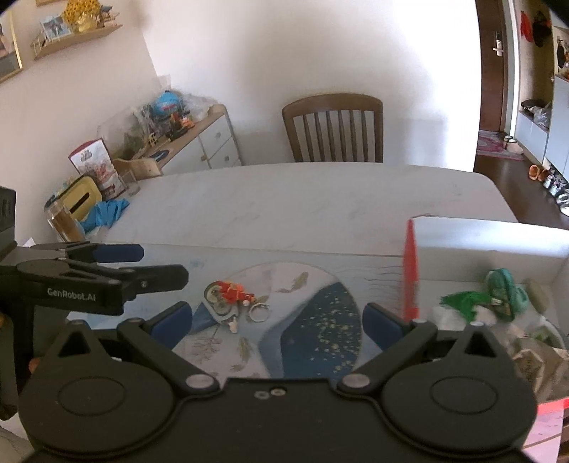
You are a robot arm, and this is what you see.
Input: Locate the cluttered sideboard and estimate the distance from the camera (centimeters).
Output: column 199, row 142, 104.7 cm
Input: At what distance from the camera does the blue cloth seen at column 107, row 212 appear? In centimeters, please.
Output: 67.2 cm
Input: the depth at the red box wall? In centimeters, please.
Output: 24.3 cm
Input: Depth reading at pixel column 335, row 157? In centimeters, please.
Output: 122.4 cm
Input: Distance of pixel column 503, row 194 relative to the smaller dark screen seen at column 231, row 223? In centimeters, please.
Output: smaller dark screen not found
